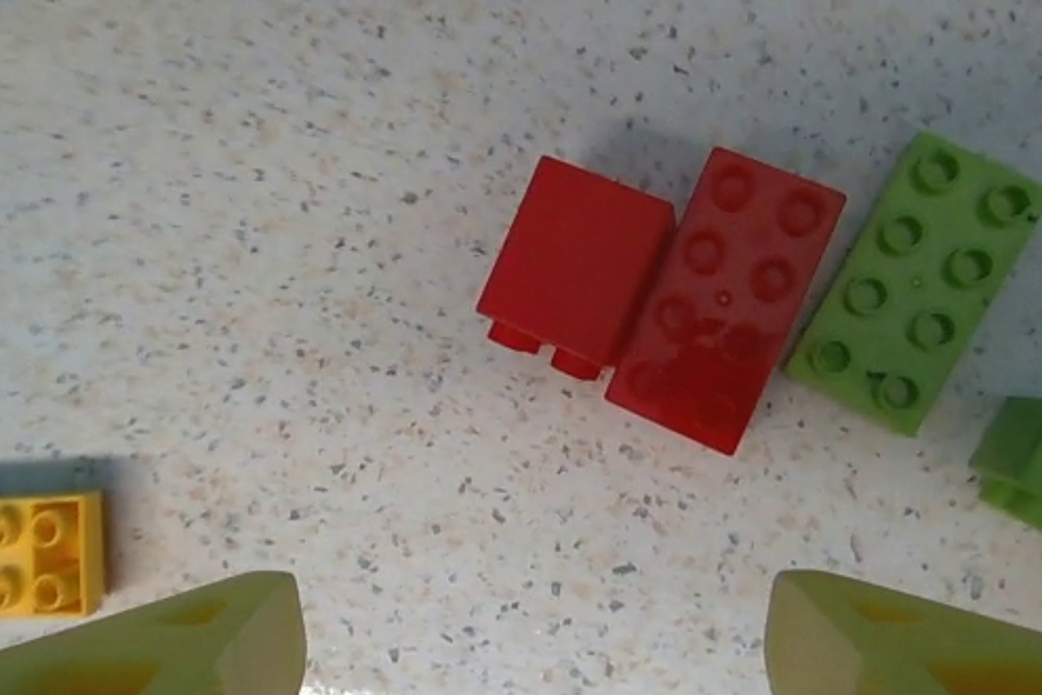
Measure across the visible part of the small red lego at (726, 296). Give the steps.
True span ≈ 6.2 cm
Edges: (669, 427), (782, 170)
Apparent span = √((782 − 669)² + (427 − 170)²) = 281 px
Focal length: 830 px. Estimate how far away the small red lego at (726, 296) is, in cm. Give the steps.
Depth = focal length × true span / apparent span = 830 × 6.2 / 281 = 18.3 cm
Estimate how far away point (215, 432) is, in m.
0.23
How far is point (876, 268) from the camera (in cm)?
18.6
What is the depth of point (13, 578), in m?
0.21
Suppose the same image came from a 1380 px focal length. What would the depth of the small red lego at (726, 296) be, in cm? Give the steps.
Depth = focal length × true span / apparent span = 1380 × 6.2 / 281 = 30.4 cm
